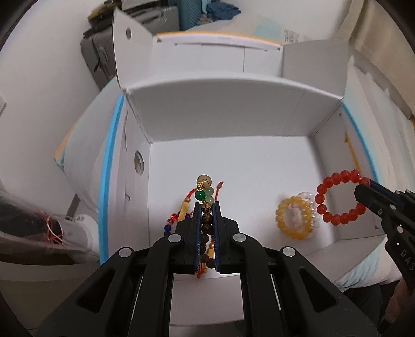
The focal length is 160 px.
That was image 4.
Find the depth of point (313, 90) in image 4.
Around 173 mm.
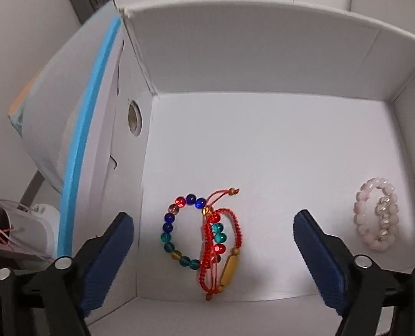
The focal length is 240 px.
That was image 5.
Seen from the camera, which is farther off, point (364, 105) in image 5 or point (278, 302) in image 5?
The farther one is point (364, 105) in image 5.
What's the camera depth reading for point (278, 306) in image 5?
Point (278, 306) in image 5 sits about 169 mm away.
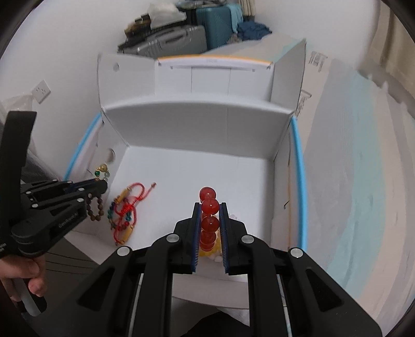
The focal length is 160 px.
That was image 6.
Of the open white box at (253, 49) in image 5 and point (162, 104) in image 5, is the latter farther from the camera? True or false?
True.
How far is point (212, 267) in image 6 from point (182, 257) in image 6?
About 185 mm, straight-line.
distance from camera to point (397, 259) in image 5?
Maybe 188 mm.
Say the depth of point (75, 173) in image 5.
Looks like 116 mm.
